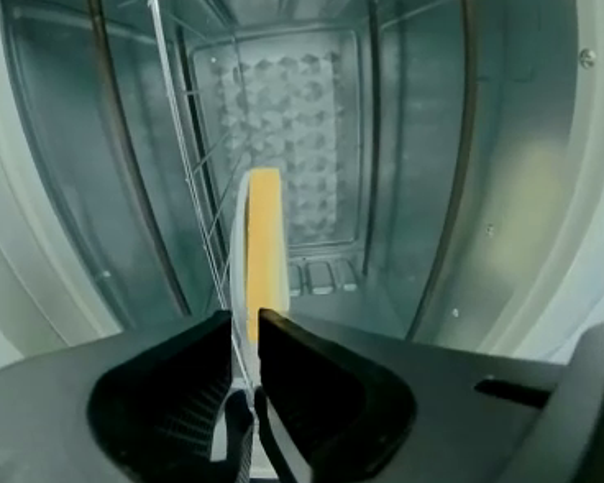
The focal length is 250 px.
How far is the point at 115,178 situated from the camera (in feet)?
0.357

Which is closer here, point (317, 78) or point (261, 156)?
point (317, 78)

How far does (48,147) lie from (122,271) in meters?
0.085

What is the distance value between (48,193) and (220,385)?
0.111 metres

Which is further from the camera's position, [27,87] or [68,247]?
[68,247]

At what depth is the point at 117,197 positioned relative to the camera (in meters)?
0.113

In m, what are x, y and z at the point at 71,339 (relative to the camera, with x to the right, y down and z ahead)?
(-0.119, 0.061, 0.098)

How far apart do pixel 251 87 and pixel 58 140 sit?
8.67 inches

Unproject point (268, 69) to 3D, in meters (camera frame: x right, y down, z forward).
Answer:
(-0.029, -0.185, 0.228)

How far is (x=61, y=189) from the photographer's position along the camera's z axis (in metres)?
0.076

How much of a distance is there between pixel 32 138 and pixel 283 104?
248mm

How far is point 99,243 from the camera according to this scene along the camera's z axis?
0.346 feet

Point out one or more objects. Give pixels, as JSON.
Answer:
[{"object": "plate", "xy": [238, 278]}]

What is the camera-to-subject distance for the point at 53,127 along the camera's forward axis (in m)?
0.064

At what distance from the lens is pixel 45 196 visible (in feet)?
0.223

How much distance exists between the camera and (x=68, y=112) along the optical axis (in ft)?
0.227

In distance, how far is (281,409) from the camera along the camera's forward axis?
0.100m

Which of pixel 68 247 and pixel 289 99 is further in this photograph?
pixel 289 99
